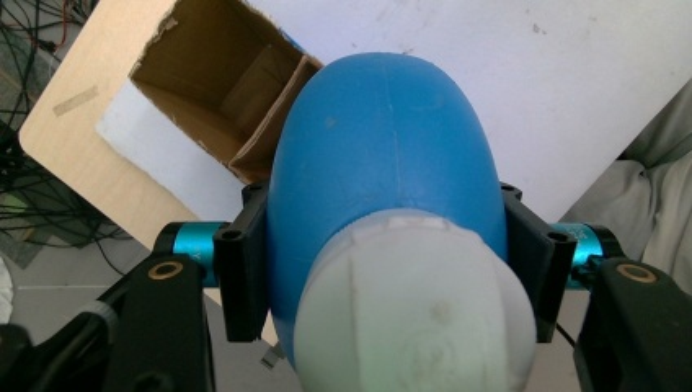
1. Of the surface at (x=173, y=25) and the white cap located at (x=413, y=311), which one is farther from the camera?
The surface at (x=173, y=25) is further away.
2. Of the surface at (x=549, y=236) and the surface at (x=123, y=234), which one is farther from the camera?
the surface at (x=123, y=234)
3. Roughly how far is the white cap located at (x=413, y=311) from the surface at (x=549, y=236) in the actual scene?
Just about 48 millimetres.
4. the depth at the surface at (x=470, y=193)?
I'd say 85 millimetres.
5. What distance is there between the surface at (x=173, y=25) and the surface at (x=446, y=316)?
Best guess: 296 millimetres.
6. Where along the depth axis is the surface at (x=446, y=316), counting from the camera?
Somewhere near 51 millimetres.
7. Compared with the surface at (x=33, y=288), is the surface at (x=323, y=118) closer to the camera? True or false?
True
